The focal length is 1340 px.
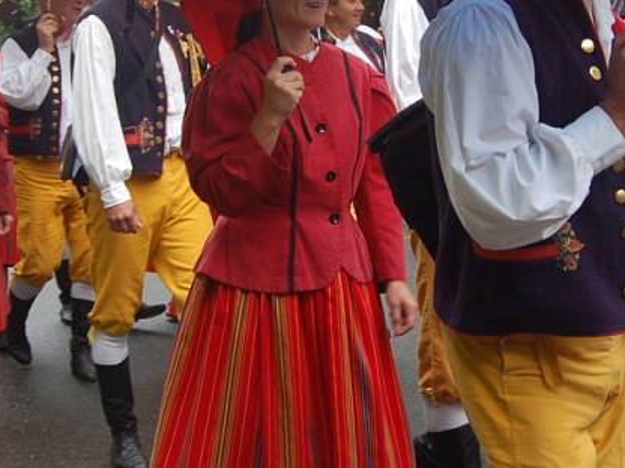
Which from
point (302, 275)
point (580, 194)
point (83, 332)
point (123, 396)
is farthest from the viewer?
point (83, 332)

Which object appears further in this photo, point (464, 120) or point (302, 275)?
point (302, 275)

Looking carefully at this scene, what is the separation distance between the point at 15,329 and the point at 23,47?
155cm

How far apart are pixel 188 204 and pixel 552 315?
3074mm

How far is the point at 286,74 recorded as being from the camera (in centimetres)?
326

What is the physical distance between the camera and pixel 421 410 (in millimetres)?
5976

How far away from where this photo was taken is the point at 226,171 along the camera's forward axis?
3373 millimetres

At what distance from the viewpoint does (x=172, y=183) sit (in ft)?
17.5

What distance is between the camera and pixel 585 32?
257 cm

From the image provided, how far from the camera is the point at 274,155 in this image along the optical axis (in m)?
3.41

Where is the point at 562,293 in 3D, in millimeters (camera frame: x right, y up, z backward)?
(466, -111, -2492)

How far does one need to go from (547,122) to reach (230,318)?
1.26m

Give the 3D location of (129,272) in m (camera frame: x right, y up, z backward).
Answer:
(-0.70, -0.15, -5.15)

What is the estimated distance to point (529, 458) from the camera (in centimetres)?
256

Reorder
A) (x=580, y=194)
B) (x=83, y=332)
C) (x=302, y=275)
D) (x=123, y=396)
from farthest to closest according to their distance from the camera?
(x=83, y=332), (x=123, y=396), (x=302, y=275), (x=580, y=194)

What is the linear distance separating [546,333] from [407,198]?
0.49 metres

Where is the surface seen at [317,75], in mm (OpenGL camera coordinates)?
(14, 418, -3519)

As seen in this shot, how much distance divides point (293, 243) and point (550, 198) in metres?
1.23

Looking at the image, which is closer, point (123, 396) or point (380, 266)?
point (380, 266)

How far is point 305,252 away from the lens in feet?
11.4

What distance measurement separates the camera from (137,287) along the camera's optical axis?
17.0 feet

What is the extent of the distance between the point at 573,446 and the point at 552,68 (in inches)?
28.4
